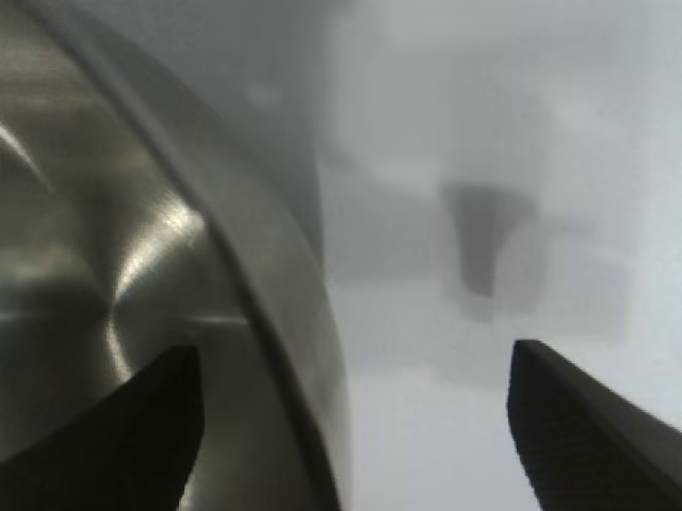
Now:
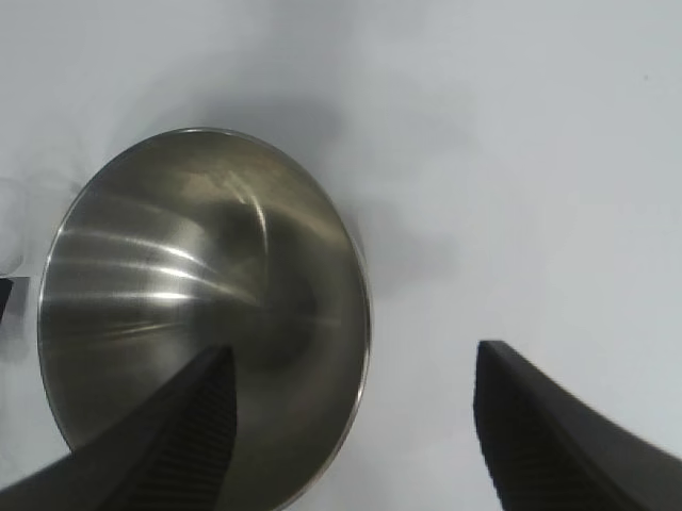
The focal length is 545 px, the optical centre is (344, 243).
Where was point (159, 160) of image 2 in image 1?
out of view
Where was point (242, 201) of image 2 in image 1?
out of view
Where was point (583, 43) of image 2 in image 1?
out of view
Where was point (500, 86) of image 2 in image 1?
out of view
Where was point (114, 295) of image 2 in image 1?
out of view
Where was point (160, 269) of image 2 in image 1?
out of view
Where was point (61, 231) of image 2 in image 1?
out of view
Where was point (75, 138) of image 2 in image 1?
out of view
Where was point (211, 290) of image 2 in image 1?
out of view
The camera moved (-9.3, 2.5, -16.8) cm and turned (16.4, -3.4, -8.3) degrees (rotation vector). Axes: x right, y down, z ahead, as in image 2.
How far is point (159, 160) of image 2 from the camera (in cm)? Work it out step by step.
In image 1: out of view, so can't triangulate
Depth ≈ 30.4 cm
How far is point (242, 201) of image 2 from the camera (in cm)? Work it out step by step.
In image 1: out of view, so can't triangulate
Depth ≈ 34.5 cm
